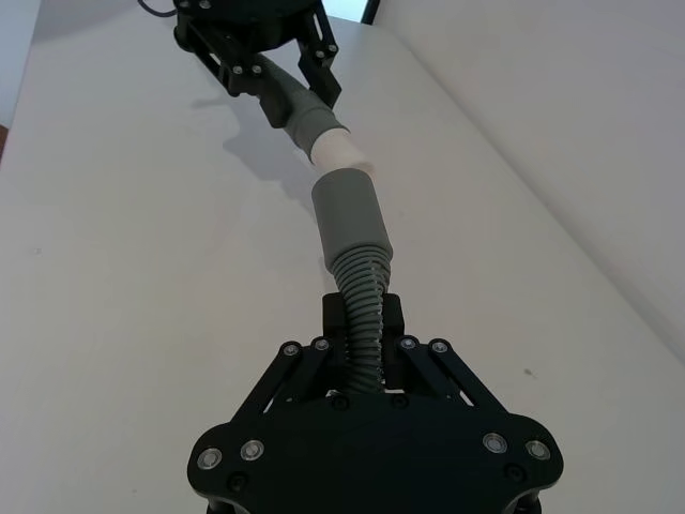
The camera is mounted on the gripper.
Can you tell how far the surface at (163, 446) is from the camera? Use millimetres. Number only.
204
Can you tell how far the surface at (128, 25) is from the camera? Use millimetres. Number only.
483
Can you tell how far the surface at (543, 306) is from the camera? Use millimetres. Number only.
356
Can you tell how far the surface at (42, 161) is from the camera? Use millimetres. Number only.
317
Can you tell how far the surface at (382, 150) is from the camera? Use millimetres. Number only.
478
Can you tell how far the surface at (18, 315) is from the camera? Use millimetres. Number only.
234
